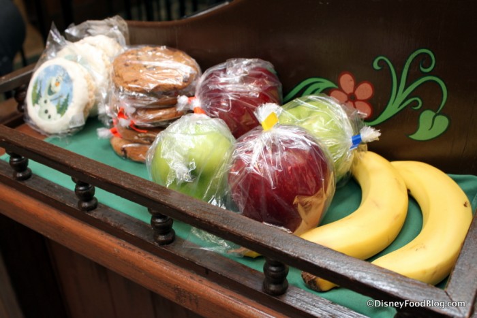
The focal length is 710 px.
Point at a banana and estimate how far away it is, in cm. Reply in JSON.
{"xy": [366, 216], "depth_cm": 63.3}
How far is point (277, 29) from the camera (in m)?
0.75
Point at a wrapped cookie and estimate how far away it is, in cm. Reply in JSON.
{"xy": [152, 77], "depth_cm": 73.0}
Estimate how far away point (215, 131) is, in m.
0.65
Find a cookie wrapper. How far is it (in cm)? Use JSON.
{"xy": [59, 97], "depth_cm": 80.2}
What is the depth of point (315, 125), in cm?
68.0
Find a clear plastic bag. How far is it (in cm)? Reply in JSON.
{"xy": [274, 181], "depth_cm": 60.2}
